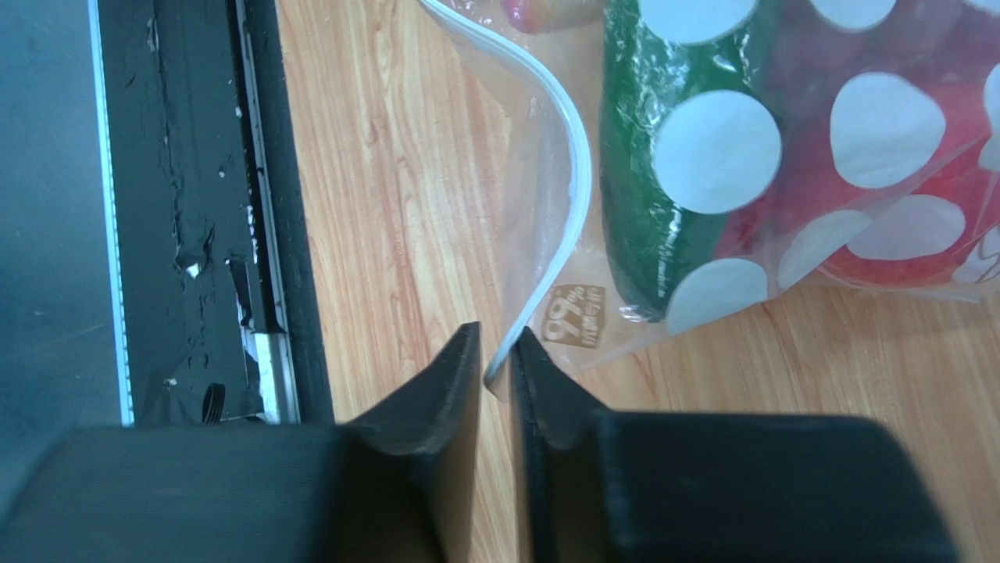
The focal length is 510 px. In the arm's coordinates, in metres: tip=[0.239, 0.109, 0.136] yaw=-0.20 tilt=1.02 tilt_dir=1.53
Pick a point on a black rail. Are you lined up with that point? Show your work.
Black rail: at (199, 212)
Spot straight below the gripper: (553, 338)
Offset right in the picture ≈ -0.249 m
Offset up in the picture ≈ 0.088 m
Picture right, in the arm's axes = (cos(yaw), sin(yaw)) = (cos(-0.20), sin(-0.20)) = (0.980, -0.199)
Picture up, in the arm's axes = (-sin(yaw), cos(yaw)) = (0.199, 0.980)
Move = offset right × picture right + offset up × picture up = -0.249 × (0.980, -0.199) + 0.088 × (0.199, 0.980) = (-0.227, 0.136) m
New position = tip + move = (0.239, 0.109) + (-0.227, 0.136) = (0.012, 0.245) m
Distance to move = √((-0.227)² + 0.136²) = 0.265 m
Lined up (within 0.02 m)? 0.265 ≥ 0.02, so no
